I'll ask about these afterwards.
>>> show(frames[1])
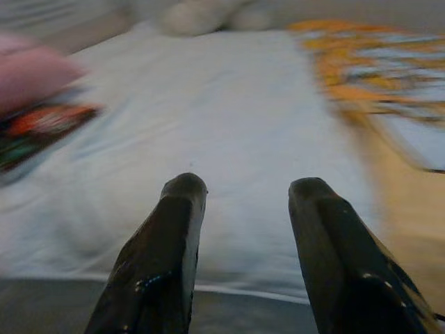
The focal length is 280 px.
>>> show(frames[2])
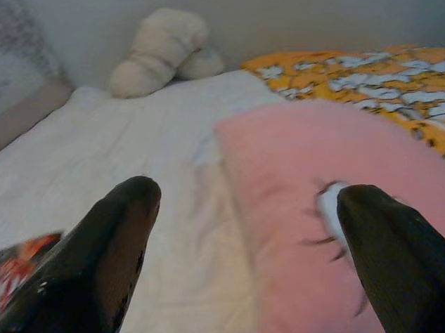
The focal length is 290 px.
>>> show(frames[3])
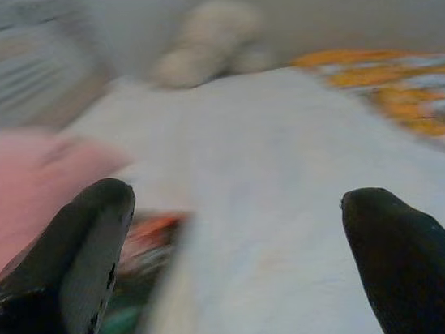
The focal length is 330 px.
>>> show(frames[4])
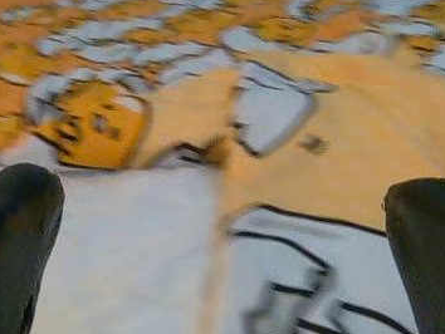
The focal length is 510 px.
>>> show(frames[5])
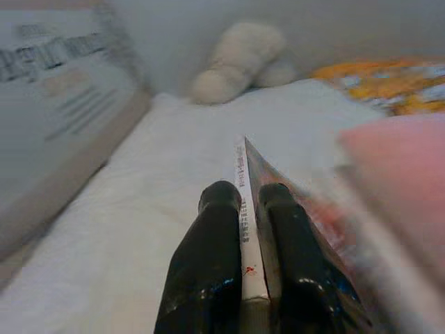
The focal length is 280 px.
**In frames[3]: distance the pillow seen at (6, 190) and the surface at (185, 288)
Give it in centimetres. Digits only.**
20.2

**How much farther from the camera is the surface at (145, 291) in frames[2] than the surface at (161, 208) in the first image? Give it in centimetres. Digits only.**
23.4

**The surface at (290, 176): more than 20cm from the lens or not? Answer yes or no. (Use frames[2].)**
Yes

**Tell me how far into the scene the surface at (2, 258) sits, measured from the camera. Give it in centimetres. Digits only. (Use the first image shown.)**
34.9

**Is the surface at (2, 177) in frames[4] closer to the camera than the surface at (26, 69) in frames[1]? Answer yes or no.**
Yes

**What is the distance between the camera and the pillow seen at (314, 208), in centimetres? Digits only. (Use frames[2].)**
22.1

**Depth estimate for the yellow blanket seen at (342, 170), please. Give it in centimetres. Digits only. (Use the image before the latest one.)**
43.0

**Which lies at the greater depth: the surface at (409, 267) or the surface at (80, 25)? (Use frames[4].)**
surface at (80, 25)

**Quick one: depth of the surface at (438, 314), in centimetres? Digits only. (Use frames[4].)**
8.9

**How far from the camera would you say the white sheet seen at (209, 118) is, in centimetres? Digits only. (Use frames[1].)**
52.8

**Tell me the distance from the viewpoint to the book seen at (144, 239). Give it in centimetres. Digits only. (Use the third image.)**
38.8

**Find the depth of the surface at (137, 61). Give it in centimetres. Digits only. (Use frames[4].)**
75.3

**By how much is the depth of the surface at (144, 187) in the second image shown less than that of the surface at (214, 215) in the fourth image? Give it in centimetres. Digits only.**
33.6

